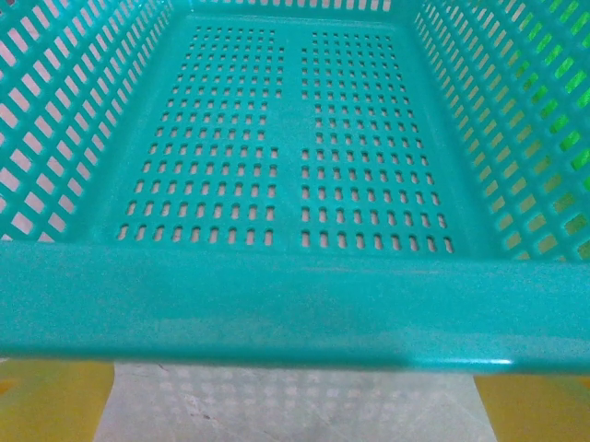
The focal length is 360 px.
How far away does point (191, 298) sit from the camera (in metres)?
0.064

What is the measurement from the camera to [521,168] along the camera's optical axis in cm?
16.4

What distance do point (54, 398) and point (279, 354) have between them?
0.162 feet

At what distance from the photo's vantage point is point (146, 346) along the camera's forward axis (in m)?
0.059

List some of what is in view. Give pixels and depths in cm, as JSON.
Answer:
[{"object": "teal basket", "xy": [295, 305], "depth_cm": 6.5}]

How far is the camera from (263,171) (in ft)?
0.667

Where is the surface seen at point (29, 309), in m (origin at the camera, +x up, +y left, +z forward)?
(-0.015, 0.045, 0.062)

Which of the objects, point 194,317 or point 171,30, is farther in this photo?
point 171,30

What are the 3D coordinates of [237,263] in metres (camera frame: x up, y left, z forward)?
(-0.008, 0.010, 0.069)

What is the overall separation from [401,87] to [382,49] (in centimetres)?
5.0

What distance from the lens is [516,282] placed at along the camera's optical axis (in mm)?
70

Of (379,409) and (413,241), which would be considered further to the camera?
(413,241)

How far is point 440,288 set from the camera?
68 millimetres

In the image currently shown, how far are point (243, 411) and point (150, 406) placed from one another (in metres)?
0.035

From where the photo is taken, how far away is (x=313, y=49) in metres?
0.288

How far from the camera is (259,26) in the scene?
1.011 feet

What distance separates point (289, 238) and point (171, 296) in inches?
4.53
